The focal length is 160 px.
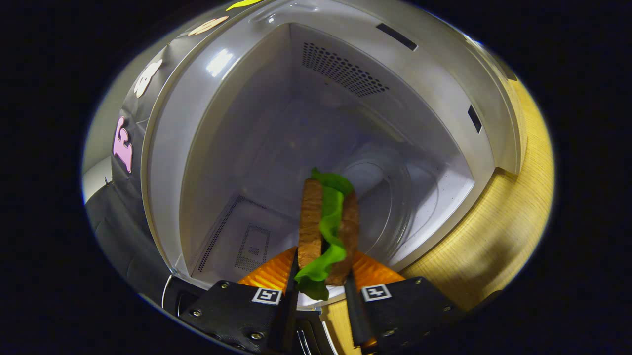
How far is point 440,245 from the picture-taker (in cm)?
11.8

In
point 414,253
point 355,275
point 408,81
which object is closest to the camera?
point 408,81

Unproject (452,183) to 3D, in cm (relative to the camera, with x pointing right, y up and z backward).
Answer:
(11.1, -0.2, -9.6)

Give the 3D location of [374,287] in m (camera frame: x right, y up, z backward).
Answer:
(0.030, -0.064, -0.063)

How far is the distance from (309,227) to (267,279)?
0.168ft

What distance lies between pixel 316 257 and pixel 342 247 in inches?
0.77

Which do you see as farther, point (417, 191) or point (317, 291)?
point (417, 191)

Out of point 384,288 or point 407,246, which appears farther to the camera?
point 407,246

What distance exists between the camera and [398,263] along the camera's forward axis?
114 mm

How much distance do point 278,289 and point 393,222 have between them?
12.2 centimetres

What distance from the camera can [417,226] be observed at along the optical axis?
11.3cm

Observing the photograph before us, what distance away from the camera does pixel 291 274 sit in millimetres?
87

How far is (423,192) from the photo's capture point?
0.122 meters

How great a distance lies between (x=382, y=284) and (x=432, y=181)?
108 millimetres

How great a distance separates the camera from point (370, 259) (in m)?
0.103

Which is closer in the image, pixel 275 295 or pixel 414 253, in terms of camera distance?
pixel 275 295

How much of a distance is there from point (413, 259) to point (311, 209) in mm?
116

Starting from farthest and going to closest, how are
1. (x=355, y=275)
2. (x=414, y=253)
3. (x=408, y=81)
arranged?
(x=414, y=253), (x=355, y=275), (x=408, y=81)

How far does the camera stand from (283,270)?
0.302ft

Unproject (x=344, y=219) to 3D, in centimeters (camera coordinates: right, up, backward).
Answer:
(2.0, -3.2, -11.3)

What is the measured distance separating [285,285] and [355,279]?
0.043 metres

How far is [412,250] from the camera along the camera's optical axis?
0.106 metres

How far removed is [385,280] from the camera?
0.241ft
